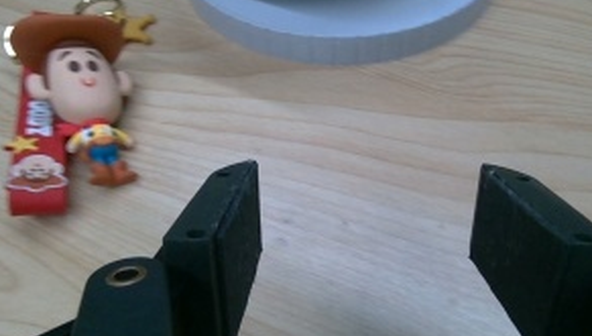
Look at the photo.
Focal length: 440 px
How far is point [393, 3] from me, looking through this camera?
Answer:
about 0.201 metres
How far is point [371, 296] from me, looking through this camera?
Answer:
about 0.138 metres
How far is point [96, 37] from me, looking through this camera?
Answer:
about 0.187 metres
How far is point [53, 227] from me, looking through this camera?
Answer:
about 0.161 metres
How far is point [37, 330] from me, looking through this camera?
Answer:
about 0.140 metres
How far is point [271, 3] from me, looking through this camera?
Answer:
about 0.208 metres
